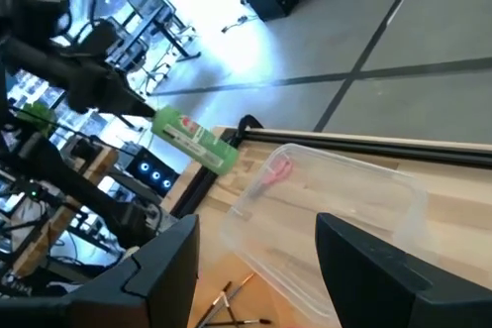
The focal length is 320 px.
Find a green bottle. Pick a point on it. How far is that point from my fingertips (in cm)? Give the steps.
Where the fingertips would meet: pixel (264, 231), depth ≈ 10.9 cm
Green bottle: pixel (180, 132), depth ≈ 48.6 cm
Ahead = object depth - fingertip depth = 48.6 - 10.9 = 37.7 cm
Right of the fingertips ≈ -8.9 cm
Down from the fingertips ≈ -8.4 cm
Total distance = √(ahead² + right² + down²) = √(37.7² + (-8.9)² + (-8.4)²) = 39.6 cm
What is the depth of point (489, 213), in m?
0.41
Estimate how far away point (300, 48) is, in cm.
289.7
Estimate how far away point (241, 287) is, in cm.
60.6
